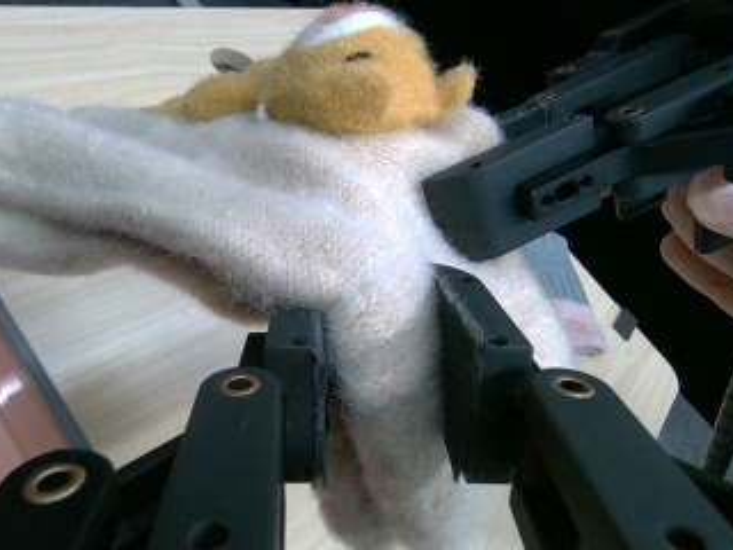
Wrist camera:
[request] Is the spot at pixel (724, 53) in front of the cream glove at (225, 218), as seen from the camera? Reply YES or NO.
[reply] NO
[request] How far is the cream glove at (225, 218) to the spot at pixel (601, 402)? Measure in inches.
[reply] 2.5 in
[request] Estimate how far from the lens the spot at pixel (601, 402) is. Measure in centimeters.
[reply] 6.7 cm
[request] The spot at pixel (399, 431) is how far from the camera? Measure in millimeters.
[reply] 86 mm
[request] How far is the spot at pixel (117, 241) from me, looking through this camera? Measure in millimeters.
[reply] 90 mm
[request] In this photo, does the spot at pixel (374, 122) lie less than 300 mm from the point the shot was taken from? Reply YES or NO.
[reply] YES
